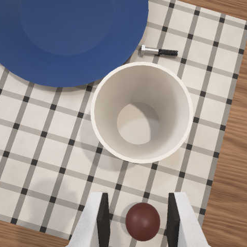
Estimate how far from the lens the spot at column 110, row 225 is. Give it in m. 0.250 m
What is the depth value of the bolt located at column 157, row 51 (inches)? 10.3 in
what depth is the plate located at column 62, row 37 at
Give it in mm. 274 mm
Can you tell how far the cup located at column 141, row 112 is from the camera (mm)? 259 mm
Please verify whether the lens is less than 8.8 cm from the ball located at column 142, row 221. nope
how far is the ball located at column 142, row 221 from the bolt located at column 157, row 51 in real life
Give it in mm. 205 mm
